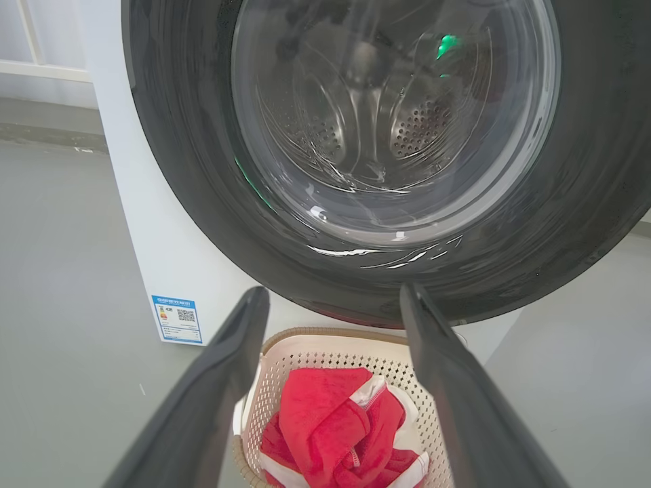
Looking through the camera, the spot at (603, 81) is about 0.300 m away.
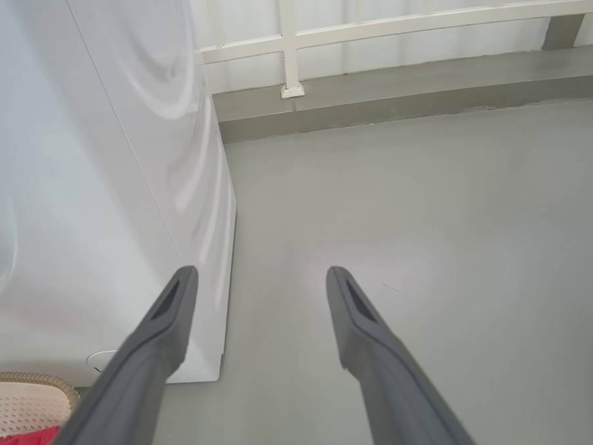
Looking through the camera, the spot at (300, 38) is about 1.060 m away.
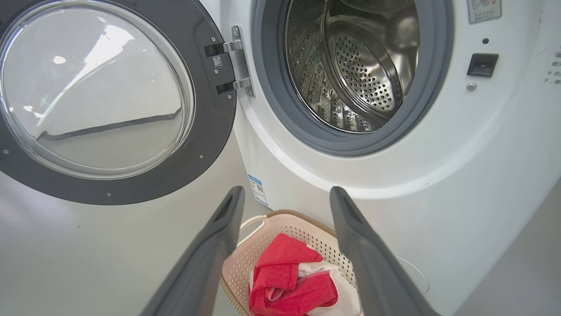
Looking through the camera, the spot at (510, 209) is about 0.239 m away.
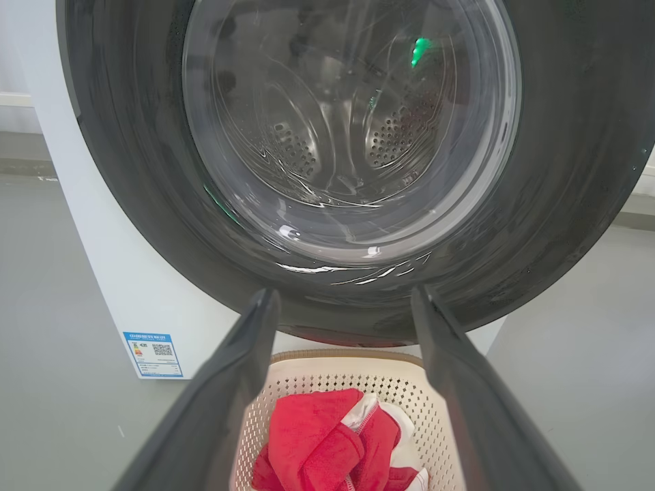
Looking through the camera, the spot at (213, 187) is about 0.398 m away.
